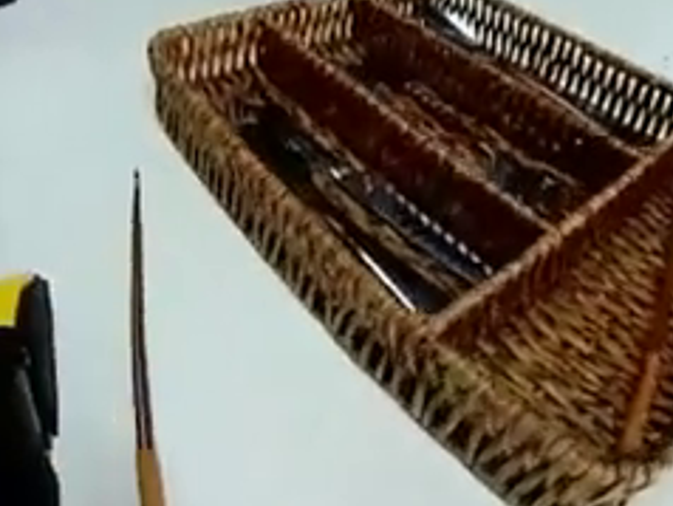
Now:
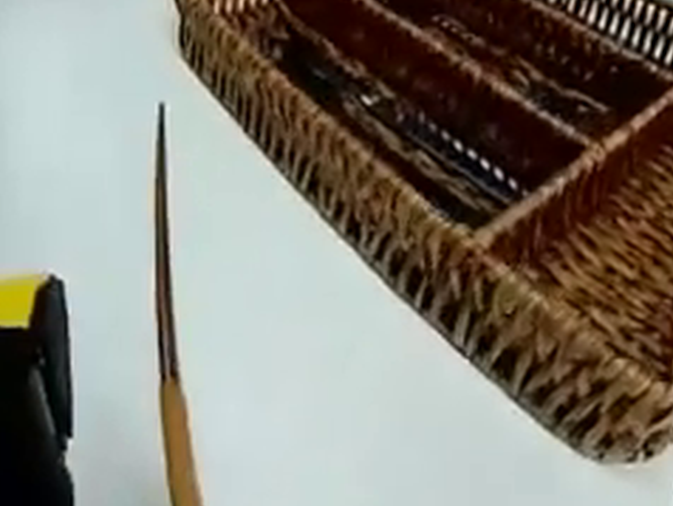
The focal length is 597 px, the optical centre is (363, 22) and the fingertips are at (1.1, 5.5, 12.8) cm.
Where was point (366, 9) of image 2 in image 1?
[336, 83]
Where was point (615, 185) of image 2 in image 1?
[575, 260]
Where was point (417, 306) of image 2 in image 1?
[378, 379]
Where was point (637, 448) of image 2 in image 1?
out of view
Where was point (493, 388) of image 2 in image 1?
[448, 457]
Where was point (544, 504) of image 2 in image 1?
out of view
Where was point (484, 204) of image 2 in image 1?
[447, 281]
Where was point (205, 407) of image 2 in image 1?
[178, 469]
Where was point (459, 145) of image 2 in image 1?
[425, 219]
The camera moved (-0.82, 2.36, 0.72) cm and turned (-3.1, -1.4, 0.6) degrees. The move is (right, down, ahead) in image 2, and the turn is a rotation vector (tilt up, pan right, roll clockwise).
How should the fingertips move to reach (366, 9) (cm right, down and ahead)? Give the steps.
Same point in image 1: (336, 83)
Lens distortion: small
Without the rotation = (336, 83) rotated by (3.1, 1.4, -0.6) degrees = (351, 51)
Disparity in y = 51 - 9 = 42 px
Pixels from centre = 51 - 22 = 29 px
Depth = (focal length * move down - pixels from centre * move ahead) / disparity = (597 * 2.36 - 29 * 0.72) / 42 = (1408.92 - 20.88) / 42 = 1388.04 / 42 = 33.0 cm
Right of the camera = (x - centre x) * depth / focal length = (366 - 363) * 33.0 / 597 = 0.2 cm
Down from the camera = (y - centre y) * depth / focal length = (9 - 22) * 33.0 / 597 = -0.7 cm
From the fingertips = (right, down, depth) - fingertips = (0.2, -0.7, 33.0) - (1.1, 5.5, 12.8) = (-0.9, -6.2, 20.2) cm
If I closed now, would that point be between the fingertips? no
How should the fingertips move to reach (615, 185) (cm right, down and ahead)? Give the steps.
Same point in image 1: (575, 260)
Lens distortion: too large to triangulate
Depth: about 25.7 cm
Right of the camera: about 11.9 cm
Down from the camera: about 7.7 cm
From the fingertips = (right, down, depth) - fingertips = (11.9, 7.7, 25.7) - (1.1, 5.5, 12.8) = (10.8, 2.2, 12.9) cm
If I closed now, would that point be between the fingertips? no
